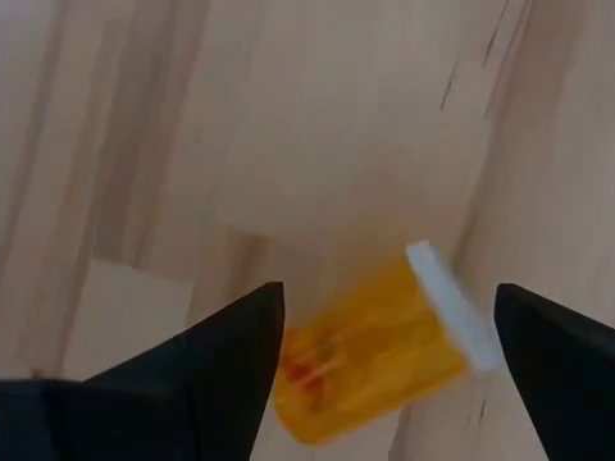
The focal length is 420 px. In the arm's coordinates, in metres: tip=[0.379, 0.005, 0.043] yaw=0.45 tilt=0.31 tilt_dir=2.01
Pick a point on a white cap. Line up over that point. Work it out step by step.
White cap: at (454, 307)
Spot straight below the gripper: (387, 280)
Error right in the image ~ 0.026 m
Error up in the image ~ -0.011 m
Image right, in the arm's axes = (cos(yaw), sin(yaw)) = (cos(0.45), sin(0.45)) = (0.900, 0.435)
Image up, in the arm's axes = (-sin(yaw), cos(yaw)) = (-0.435, 0.900)
Move = error right * image right + error up * image up = 0.026 * (0.900, 0.435) + (-0.011) * (-0.435, 0.900) = (0.028, 0.001) m
Goal = tip + move = (0.379, 0.005) + (0.028, 0.001) = (0.407, 0.006) m
Length of the move = sqrt(0.028**2 + 0.001**2) = 0.028 m
Lined up before moving (within 0.02 m)? 0.028 >= 0.02, so no
